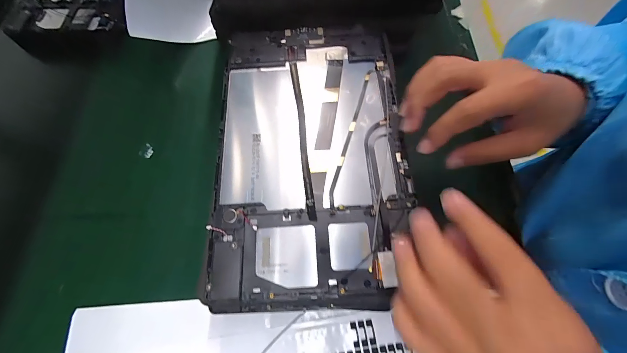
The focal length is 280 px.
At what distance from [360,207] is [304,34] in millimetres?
175

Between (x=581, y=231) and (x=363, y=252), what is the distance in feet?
0.502

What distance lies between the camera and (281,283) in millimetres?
190

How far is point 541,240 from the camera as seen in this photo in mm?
233

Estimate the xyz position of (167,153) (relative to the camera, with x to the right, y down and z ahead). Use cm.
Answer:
(-19.7, -3.1, 38.1)

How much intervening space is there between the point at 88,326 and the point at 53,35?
1.247 feet

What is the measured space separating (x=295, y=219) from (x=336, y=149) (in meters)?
0.065

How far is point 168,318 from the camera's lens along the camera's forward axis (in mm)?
254

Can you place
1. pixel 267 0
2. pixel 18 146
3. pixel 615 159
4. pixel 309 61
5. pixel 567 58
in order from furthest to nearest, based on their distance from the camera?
pixel 18 146
pixel 267 0
pixel 309 61
pixel 567 58
pixel 615 159

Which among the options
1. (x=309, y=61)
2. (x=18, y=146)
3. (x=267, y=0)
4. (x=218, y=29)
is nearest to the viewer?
(x=309, y=61)

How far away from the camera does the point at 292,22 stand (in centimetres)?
32.2

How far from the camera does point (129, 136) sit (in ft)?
1.399

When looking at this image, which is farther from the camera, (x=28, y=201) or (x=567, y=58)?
(x=28, y=201)

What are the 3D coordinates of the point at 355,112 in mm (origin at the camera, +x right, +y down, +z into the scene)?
(36, -54, 240)

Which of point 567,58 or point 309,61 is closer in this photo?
point 567,58

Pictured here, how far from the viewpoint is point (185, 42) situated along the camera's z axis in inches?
14.54

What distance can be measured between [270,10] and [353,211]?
0.239 m

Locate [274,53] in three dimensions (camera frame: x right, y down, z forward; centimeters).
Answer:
(-3.6, -11.3, 26.2)

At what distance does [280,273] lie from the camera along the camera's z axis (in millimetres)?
193

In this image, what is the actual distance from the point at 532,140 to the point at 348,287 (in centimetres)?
15.3

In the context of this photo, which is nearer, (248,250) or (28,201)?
(248,250)

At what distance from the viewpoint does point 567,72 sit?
0.648 ft

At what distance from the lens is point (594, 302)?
182mm
